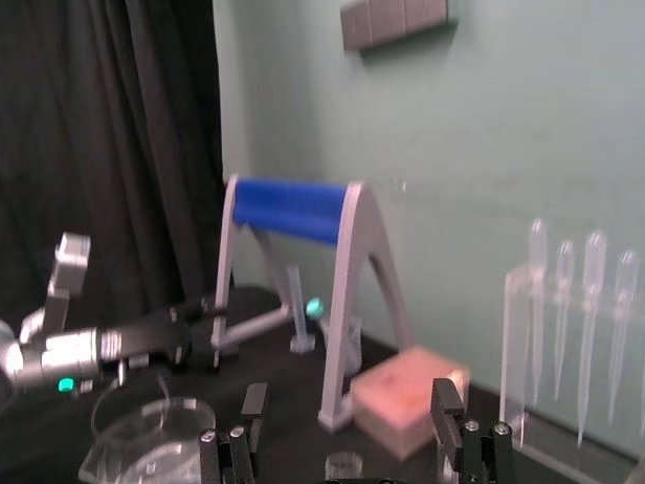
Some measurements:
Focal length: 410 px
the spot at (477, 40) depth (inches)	27.1
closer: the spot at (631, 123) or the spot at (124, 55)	spot at (631, 123)
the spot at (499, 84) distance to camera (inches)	26.7
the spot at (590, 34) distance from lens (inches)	22.3
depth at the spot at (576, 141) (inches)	23.9
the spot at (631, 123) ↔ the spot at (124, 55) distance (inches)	40.3
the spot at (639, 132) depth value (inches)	21.4
